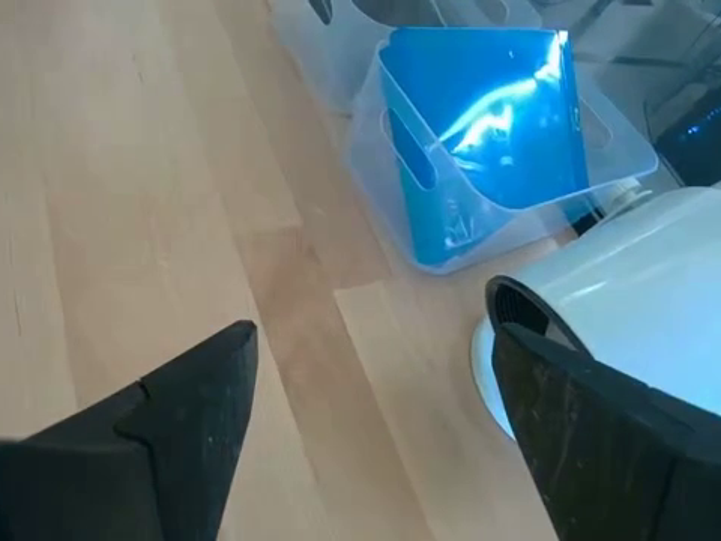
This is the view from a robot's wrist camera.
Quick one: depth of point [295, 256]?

Estimated at 29.1 centimetres.

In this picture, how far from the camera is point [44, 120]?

Depth: 26.5 centimetres.

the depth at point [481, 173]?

I'd estimate 34.1 centimetres.

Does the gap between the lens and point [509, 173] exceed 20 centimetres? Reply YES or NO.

YES

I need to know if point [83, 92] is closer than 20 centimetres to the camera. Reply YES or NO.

NO

